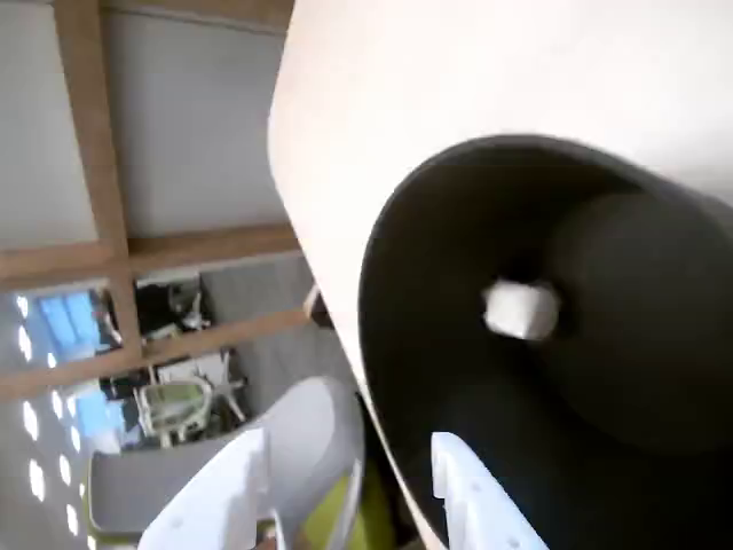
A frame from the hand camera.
Input: Which of pixel (663, 472) and pixel (471, 397) is the camera farther from?
Output: pixel (471, 397)
